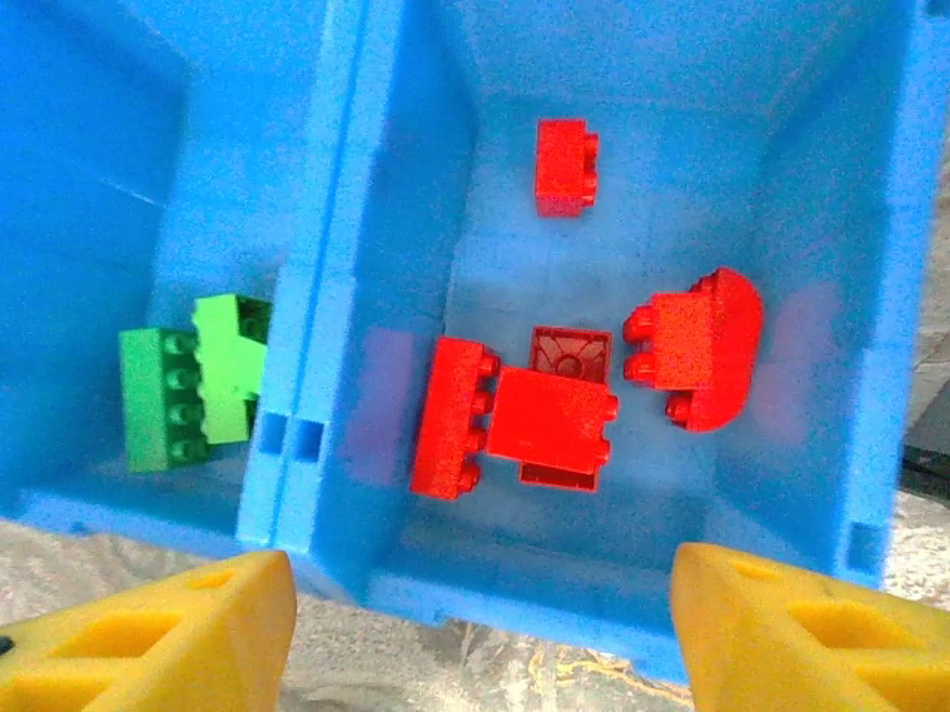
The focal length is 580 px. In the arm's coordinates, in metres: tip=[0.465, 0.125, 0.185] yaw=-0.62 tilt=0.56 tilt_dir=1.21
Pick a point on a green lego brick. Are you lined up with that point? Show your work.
Green lego brick: pixel (164, 408)
Spot straight below the gripper: (538, 480)
Offset right in the image ≈ -0.163 m
Offset up in the image ≈ 0.031 m
Image right, in the arm's axes = (cos(yaw), sin(yaw)) = (cos(-0.62), sin(-0.62)) = (0.814, -0.581)
Image up, in the arm's axes = (-sin(yaw), cos(yaw)) = (0.581, 0.814)
Move = offset right × image right + offset up × image up = -0.163 × (0.814, -0.581) + 0.031 × (0.581, 0.814) = (-0.115, 0.120) m
Goal = tip + move = (0.465, 0.125) + (-0.115, 0.120) = (0.350, 0.245) m
Length of the move = √((-0.115)² + 0.120²) = 0.166 m
Lined up (within 0.02 m)? 0.166 ≥ 0.02, so no
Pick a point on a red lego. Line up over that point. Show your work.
Red lego: pixel (566, 174)
Spot straight below the gripper: (538, 480)
Offset right in the image ≈ 0.015 m
Offset up in the image ≈ 0.120 m
Image right, in the arm's axes = (cos(yaw), sin(yaw)) = (cos(-0.62), sin(-0.62)) = (0.814, -0.581)
Image up, in the arm's axes = (-sin(yaw), cos(yaw)) = (0.581, 0.814)
Move = offset right × image right + offset up × image up = 0.015 × (0.814, -0.581) + 0.120 × (0.581, 0.814) = (0.082, 0.089) m
Goal = tip + move = (0.465, 0.125) + (0.082, 0.089) = (0.547, 0.214) m
Length of the move = √(0.082² + 0.089²) = 0.121 m
Lined up before moving (within 0.02 m)? 0.121 ≥ 0.02, so no
